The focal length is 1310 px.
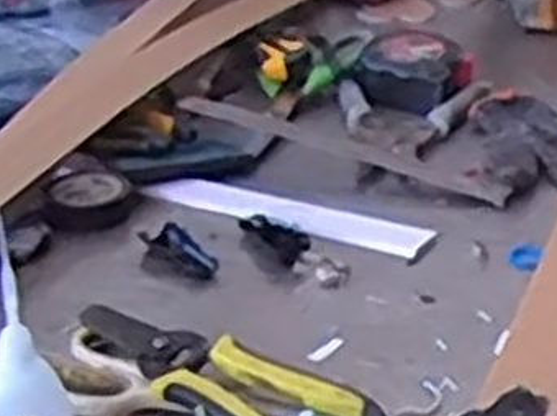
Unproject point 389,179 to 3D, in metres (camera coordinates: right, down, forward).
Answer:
(0.077, -0.020, 0.917)

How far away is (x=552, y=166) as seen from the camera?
913mm

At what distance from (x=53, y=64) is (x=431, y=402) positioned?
484 mm

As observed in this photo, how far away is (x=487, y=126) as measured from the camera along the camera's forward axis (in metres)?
0.967

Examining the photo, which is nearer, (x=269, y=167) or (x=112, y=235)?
(x=112, y=235)

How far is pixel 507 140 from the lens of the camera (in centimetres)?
93.1

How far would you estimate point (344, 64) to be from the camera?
1071mm

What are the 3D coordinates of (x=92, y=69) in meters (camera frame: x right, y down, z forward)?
(-0.139, -0.103, 0.970)

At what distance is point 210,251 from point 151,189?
0.273ft

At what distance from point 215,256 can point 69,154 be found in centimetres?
13.2

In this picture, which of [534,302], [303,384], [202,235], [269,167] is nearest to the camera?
[303,384]

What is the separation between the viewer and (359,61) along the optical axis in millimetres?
1049

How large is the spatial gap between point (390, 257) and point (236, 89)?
30.4 cm

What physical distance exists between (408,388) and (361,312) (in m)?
0.088

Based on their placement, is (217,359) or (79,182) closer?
(217,359)

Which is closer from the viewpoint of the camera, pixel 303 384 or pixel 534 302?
pixel 303 384

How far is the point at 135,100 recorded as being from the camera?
941mm

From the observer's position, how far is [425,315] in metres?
0.747

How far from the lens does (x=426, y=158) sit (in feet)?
3.095

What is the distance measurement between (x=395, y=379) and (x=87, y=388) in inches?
6.27

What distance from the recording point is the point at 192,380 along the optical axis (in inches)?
25.64

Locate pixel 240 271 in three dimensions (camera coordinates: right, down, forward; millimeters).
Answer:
(-24, 38, 798)

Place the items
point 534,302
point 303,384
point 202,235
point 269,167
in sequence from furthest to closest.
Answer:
point 269,167 → point 202,235 → point 534,302 → point 303,384
